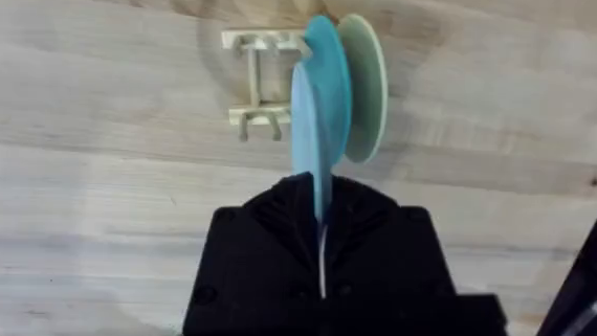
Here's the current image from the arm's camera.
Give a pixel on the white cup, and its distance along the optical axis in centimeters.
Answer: I can't answer that: there isn't a white cup in the photo.
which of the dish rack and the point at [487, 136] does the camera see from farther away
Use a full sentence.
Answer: Measured from the camera, the farther of the dish rack and the point at [487, 136] is the point at [487, 136].
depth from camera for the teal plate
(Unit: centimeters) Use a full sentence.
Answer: Seen from the camera, the teal plate lies at a depth of 26 cm.
